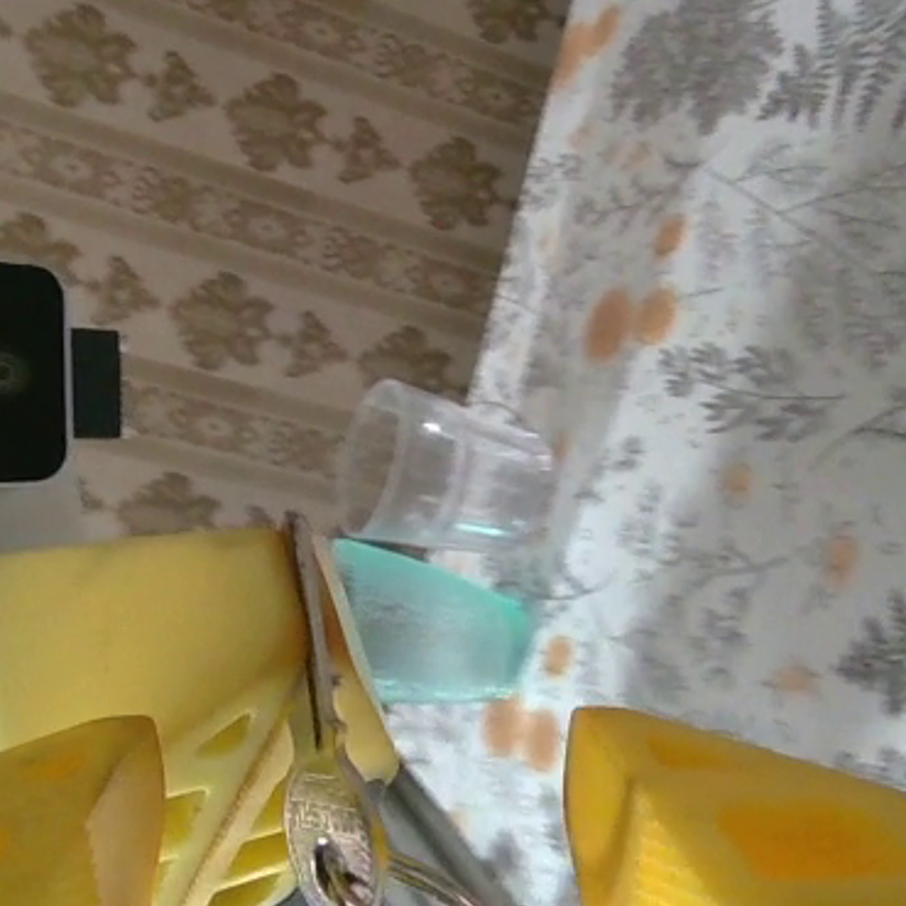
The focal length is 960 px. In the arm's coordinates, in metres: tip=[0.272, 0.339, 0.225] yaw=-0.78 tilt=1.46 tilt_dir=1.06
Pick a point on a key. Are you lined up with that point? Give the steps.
Key: pixel (317, 809)
Where the gripper would land, going straight down: (364, 760)
Gap right in the image ≈ -0.017 m
Gap up in the image ≈ 0.003 m
Image right, in the arm's axes = (cos(yaw), sin(yaw)) = (cos(-0.78), sin(-0.78)) = (0.711, -0.703)
Image up, in the arm's axes = (-sin(yaw), cos(yaw)) = (0.703, 0.711)
Move = gap right × image right + gap up × image up = -0.017 × (0.711, -0.703) + 0.003 × (0.703, 0.711) = (-0.010, 0.014) m
Target = tip + move = (0.272, 0.339) + (-0.010, 0.014) = (0.262, 0.353) m
Distance to move = √((-0.010)² + 0.014²) = 0.017 m
Lined up (within 0.02 m)? 0.017 < 0.02, so yes
